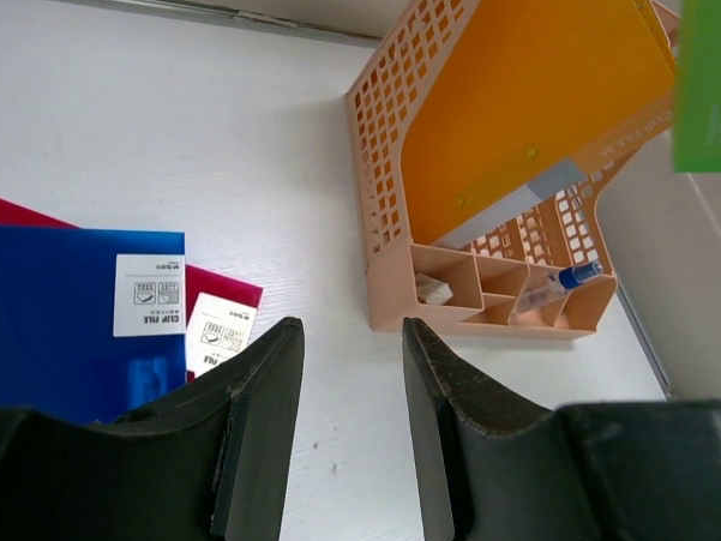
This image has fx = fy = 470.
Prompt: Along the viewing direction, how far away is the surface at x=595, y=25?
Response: I'd say 33.0 cm.

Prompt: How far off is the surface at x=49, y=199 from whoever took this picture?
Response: Its depth is about 39.4 cm.

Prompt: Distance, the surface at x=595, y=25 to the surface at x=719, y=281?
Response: Approximately 55.3 cm.

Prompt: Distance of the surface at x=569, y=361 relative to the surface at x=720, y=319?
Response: Around 28.0 cm.

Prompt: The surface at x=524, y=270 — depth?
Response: 51.3 cm from the camera.

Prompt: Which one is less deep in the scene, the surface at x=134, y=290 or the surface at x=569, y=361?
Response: Pretty sure it's the surface at x=134, y=290.

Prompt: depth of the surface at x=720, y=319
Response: 69.5 cm or so.

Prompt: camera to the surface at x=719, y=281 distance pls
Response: Roughly 69.0 cm from the viewpoint.

